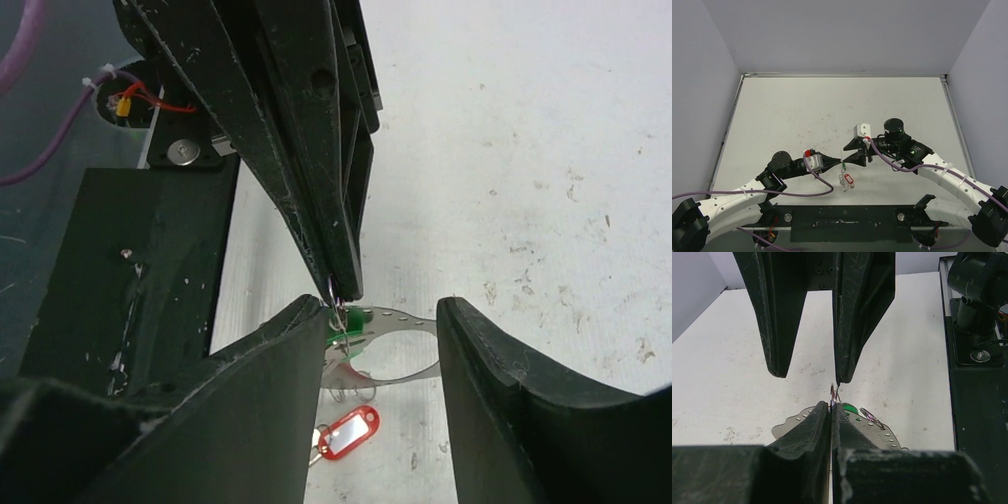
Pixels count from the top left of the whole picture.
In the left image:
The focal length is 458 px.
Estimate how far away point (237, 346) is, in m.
0.099
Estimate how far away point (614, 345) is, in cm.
37.2
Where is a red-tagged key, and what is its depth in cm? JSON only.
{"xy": [350, 433], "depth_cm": 33.0}
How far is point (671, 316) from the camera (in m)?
0.386
